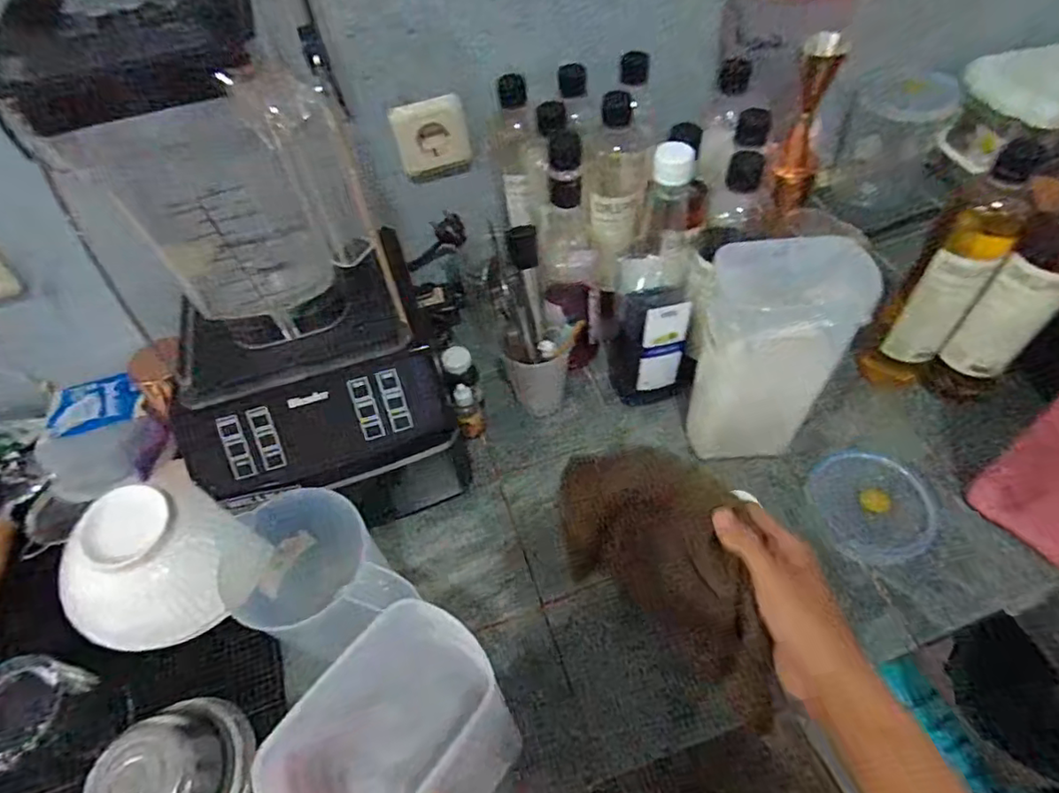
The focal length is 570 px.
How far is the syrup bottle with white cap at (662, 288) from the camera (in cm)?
57.7
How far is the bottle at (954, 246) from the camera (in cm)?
57.3
